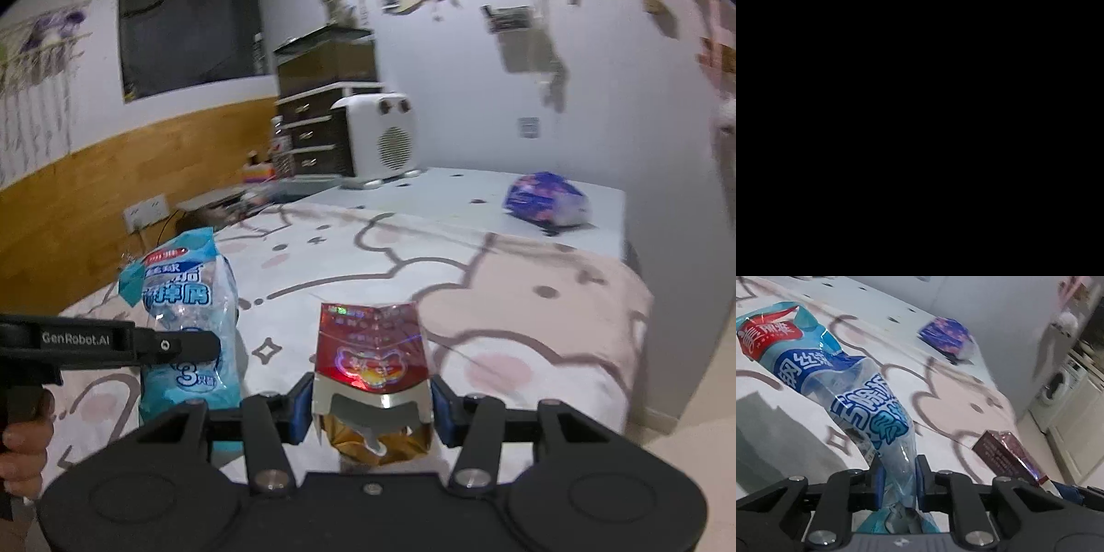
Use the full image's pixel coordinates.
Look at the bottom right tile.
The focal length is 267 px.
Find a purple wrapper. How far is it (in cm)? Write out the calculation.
Position in the image: (945, 335)
Endpoints: (928, 322), (972, 355)
Size in pixels = sqrt((972 - 928)^2 + (355 - 322)^2) = 55 px
Actual size ≈ 13.0 cm
Depth = focal length * actual size / size in pixels = 267 * 13.0 / 55 = 63.1 cm
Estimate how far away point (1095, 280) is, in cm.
77.8
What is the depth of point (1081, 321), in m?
0.874
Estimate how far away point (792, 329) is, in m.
0.143
